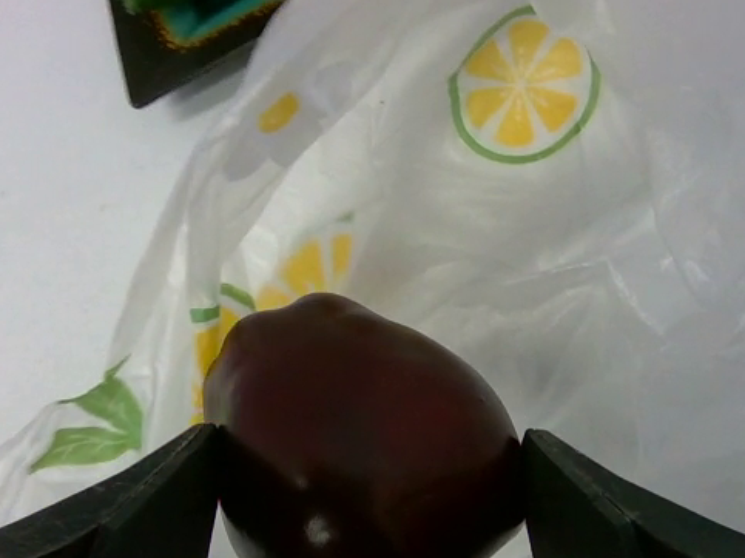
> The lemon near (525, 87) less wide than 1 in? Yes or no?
No.
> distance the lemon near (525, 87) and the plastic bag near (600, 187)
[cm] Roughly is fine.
6
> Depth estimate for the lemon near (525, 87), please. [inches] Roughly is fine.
10
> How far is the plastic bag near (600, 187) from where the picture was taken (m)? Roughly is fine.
0.25
